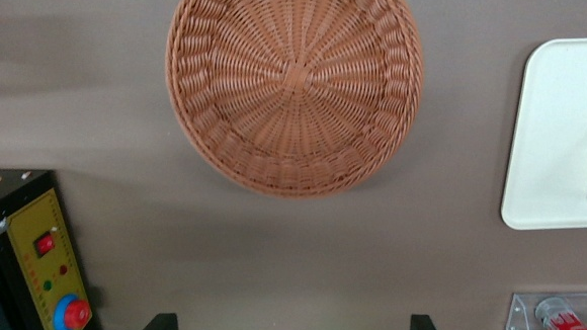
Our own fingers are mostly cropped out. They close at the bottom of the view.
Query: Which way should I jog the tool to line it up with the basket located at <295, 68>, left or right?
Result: Left
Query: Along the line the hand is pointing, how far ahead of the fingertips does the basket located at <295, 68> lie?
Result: 34.9 cm
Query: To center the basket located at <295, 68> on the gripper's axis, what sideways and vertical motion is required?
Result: 2.5 cm to the left / 15.2 cm up
